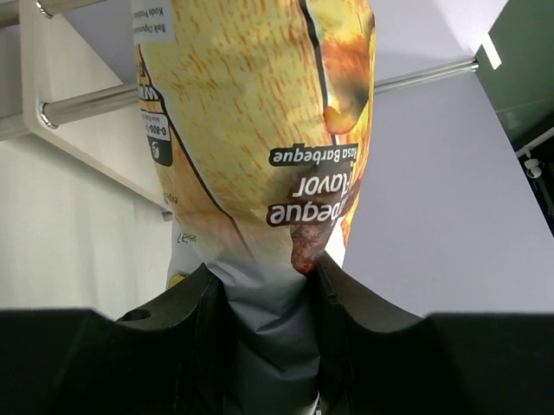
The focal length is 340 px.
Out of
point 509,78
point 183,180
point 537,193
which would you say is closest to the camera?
point 183,180

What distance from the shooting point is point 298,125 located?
0.085 metres

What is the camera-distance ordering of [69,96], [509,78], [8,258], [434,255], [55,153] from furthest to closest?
[509,78] → [434,255] → [55,153] → [69,96] → [8,258]

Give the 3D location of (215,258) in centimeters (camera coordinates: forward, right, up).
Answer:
(10.5, -1.9, -1.5)

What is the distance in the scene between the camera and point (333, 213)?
10.3 cm

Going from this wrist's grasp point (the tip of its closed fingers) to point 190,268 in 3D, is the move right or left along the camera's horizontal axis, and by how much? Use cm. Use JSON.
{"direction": "left", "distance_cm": 3.0}

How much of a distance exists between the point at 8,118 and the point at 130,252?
0.304 metres

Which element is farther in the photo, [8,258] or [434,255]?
[434,255]

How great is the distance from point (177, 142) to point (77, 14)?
2.061 feet

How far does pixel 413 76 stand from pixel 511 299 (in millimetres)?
653

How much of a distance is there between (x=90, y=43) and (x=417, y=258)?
863 mm

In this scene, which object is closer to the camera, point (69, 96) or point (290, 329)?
point (290, 329)

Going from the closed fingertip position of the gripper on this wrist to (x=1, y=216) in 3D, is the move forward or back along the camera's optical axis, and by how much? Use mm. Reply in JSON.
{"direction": "forward", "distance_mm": 211}

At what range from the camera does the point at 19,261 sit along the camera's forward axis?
369mm

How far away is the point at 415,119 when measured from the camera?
963mm

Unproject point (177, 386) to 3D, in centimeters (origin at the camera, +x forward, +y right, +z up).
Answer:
(6.2, -1.9, -3.3)

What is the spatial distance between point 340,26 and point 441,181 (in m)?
0.935

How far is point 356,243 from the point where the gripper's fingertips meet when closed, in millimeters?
782

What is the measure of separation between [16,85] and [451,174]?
3.102 feet

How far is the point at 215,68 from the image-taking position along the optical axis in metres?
0.078

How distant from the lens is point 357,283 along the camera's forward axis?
10.0 cm

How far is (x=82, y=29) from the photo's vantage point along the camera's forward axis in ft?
1.884

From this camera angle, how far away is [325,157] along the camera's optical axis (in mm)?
92

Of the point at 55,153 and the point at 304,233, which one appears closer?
the point at 304,233

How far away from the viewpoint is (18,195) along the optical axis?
390 mm

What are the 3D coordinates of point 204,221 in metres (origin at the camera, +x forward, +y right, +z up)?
(0.100, -0.022, -0.003)

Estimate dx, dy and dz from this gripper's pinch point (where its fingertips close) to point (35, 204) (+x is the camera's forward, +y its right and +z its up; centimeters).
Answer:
(26.4, -29.8, 2.7)
